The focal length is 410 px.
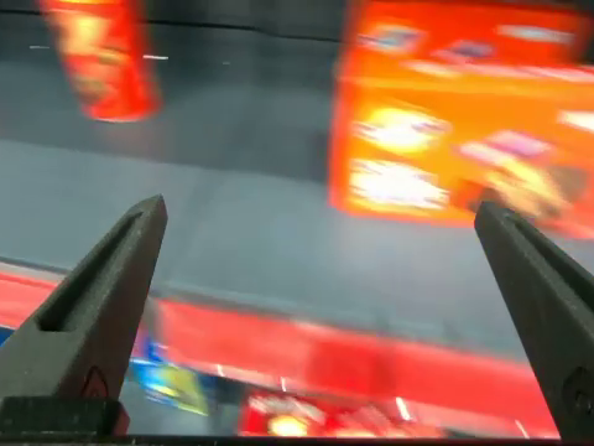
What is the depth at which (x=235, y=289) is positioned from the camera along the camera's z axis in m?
0.260

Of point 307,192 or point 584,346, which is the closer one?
point 584,346

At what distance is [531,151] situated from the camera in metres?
0.280

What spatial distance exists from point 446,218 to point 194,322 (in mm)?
199

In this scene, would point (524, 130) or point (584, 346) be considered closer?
point (584, 346)

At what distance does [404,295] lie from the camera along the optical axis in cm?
25.8

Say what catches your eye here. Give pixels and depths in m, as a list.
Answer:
- orange box (495, 117): 0.267 m

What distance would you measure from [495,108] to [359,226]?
0.391ft

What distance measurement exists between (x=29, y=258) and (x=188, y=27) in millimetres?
307

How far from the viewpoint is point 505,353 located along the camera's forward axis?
23.2cm

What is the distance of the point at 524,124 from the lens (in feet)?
0.880

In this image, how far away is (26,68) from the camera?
494 millimetres

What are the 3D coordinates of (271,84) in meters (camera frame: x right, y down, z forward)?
(-0.029, -0.159, 0.471)

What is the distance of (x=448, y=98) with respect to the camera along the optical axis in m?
0.264

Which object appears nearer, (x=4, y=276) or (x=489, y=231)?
(x=489, y=231)

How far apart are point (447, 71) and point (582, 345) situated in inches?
9.03

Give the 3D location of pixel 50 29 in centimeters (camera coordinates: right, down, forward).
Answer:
(-29.0, -22.8, 47.6)

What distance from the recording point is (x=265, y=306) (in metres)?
0.252
